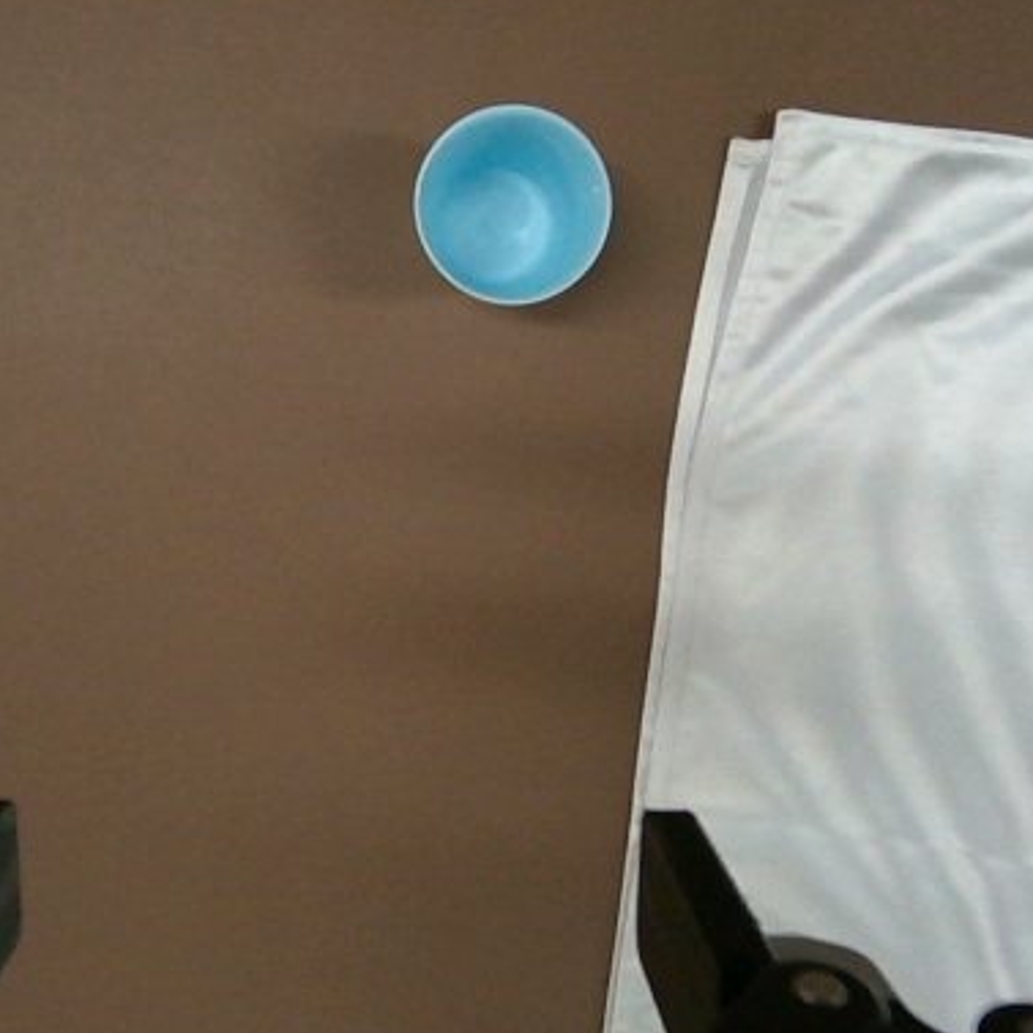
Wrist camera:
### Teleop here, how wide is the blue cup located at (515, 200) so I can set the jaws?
Around 8.4 centimeters

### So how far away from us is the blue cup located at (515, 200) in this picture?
Around 48.8 centimeters

